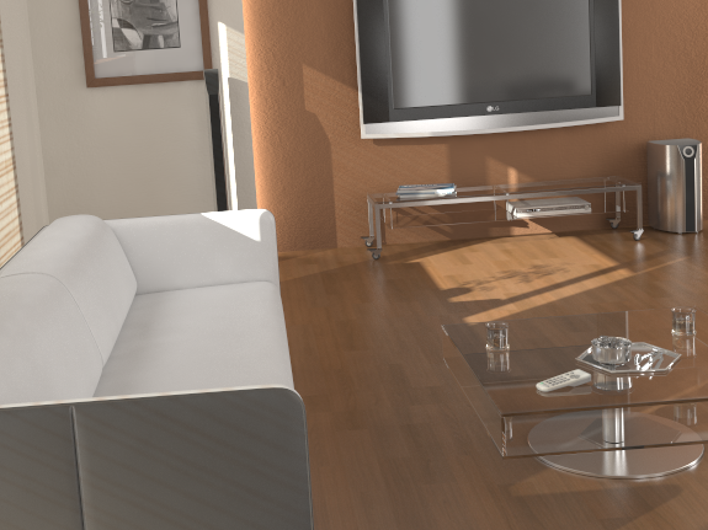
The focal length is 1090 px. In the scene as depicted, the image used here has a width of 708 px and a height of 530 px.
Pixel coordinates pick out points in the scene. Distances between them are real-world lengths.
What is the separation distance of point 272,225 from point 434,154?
258cm

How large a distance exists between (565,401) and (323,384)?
1371mm

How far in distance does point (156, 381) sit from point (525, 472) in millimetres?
1133

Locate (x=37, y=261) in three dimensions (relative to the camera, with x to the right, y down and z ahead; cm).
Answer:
(-98, -1, 332)

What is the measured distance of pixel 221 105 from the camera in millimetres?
6076

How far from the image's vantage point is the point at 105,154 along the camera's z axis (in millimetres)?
6271

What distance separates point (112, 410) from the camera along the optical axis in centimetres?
216

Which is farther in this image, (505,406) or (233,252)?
(233,252)

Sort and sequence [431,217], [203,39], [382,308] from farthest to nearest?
1. [431,217]
2. [203,39]
3. [382,308]

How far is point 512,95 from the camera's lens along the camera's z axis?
6591mm

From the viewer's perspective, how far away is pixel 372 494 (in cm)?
325

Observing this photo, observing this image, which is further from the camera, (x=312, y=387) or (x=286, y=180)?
(x=286, y=180)

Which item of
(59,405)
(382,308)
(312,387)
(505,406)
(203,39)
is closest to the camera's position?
(59,405)

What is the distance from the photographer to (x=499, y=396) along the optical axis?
10.3ft

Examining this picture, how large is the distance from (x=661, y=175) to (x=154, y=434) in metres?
5.06

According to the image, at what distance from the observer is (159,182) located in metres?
6.34

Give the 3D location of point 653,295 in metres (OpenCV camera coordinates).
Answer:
(1.40, 0.14, 5.28)

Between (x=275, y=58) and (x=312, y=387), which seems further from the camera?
(x=275, y=58)

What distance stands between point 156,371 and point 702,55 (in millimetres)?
4696

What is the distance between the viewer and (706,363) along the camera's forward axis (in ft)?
10.9

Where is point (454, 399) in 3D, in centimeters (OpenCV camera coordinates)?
(36, 48, 401)

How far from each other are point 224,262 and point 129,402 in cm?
218

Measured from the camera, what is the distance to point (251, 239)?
4.31m
